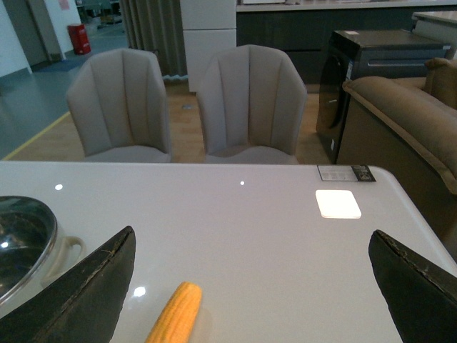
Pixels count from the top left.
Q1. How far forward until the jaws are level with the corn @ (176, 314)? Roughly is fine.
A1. 15 centimeters or so.

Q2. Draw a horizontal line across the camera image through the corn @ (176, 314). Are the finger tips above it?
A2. Yes.

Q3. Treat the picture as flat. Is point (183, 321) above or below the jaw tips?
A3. Point (183, 321) appears below the jaw tips in the picture.

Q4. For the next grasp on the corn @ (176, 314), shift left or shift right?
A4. Left, as far as I can tell.

